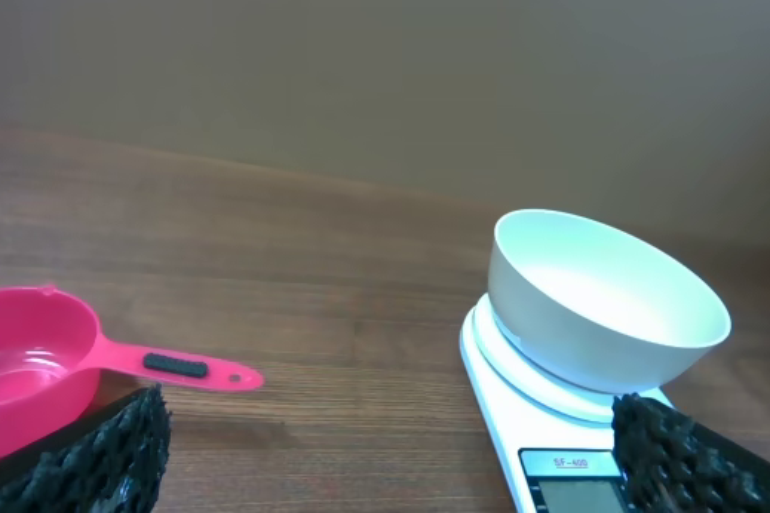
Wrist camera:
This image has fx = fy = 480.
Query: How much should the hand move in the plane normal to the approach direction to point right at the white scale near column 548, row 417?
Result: The alignment correction needed for the white scale near column 548, row 417 in the end effector's frame is 0.095 m right and 0.165 m down.
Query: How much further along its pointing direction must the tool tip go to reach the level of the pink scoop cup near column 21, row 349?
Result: It's 0.151 m.
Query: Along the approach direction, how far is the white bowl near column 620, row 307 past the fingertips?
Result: 0.268 m more.
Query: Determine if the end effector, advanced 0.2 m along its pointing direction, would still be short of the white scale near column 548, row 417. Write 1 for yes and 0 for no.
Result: 0
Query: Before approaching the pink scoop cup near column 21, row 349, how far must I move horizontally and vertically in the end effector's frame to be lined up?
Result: It's 0.221 m left and 0.102 m down in the gripper's frame.
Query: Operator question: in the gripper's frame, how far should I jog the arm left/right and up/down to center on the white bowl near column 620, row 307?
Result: To center the white bowl near column 620, row 307 on the tool axis, the gripper moves 0.182 m right and 0.149 m down.
